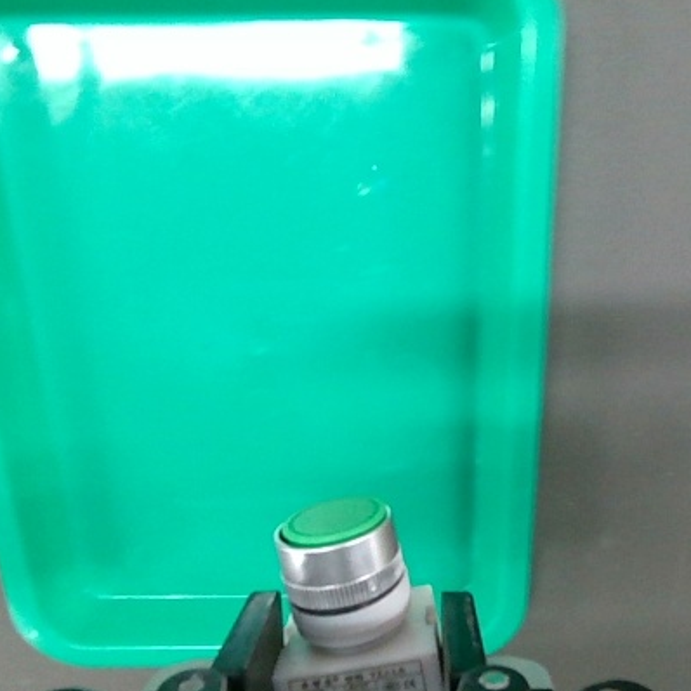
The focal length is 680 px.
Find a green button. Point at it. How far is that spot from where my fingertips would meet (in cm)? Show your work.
Where the fingertips would meet: at (362, 659), depth ≈ 16.4 cm
Green button: at (332, 523), depth ≈ 14.4 cm
Forward = object depth - fingertip depth = 14.4 - 16.4 = -2.0 cm
Right of the fingertips ≈ -0.5 cm
Down from the fingertips ≈ -3.7 cm
Straight-line distance = √(forward² + right² + down²) = √((-2.0)² + (-0.5)² + (-3.7)²) = 4.2 cm
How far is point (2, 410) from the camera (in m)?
0.311
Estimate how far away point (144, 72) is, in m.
0.283
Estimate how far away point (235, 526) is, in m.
0.355
